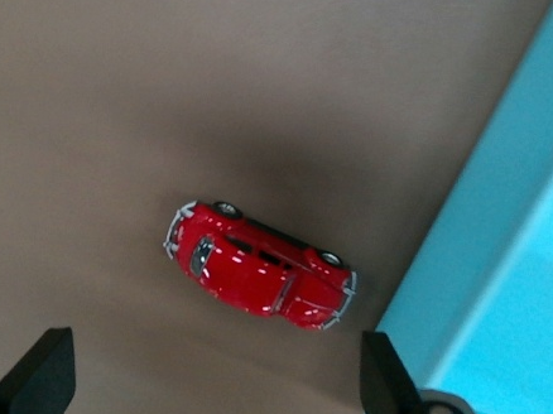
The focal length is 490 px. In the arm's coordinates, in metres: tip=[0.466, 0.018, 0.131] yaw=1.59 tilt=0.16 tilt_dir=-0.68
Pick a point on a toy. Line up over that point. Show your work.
Toy: pixel (255, 268)
Where the gripper would land: (257, 211)
Error right in the picture ≈ 0.002 m
Error up in the picture ≈ -0.020 m
Picture right, in the arm's axes = (cos(yaw), sin(yaw)) = (cos(1.59), sin(1.59)) = (-0.019, 1.000)
Picture up, in the arm's axes = (-sin(yaw), cos(yaw)) = (-1.000, -0.019)
Move = error right × picture right + error up × picture up = 0.002 × (-0.019, 1.000) + (-0.020) × (-1.000, -0.019) = (0.020, 0.002) m
New position = tip + move = (0.466, 0.018) + (0.020, 0.002) = (0.486, 0.020) m
Distance to move = √(0.020² + 0.002²) = 0.02010 m
Lined up before the move (within 0.02 m)? 0.02010 ≥ 0.02, so no
